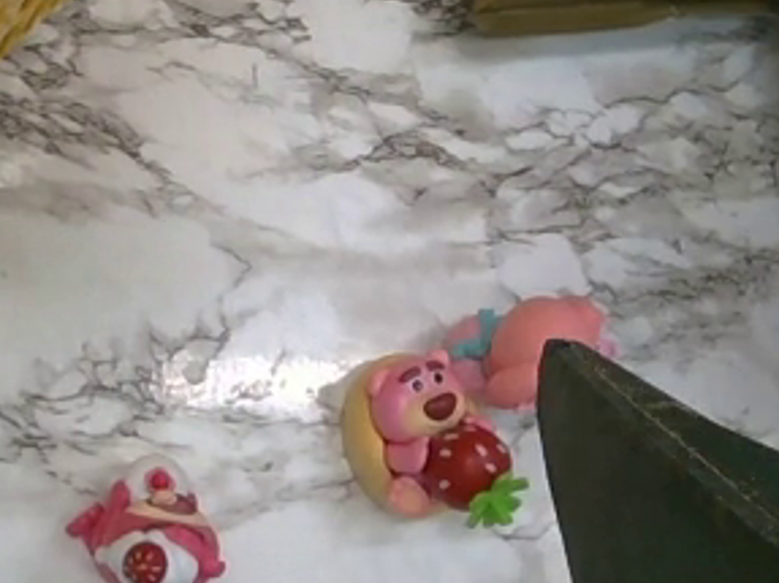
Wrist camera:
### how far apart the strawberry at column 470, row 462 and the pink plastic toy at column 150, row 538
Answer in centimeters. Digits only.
11.6

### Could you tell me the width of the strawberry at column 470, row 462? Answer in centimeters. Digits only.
3.8

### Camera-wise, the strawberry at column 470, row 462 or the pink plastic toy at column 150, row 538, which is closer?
pink plastic toy

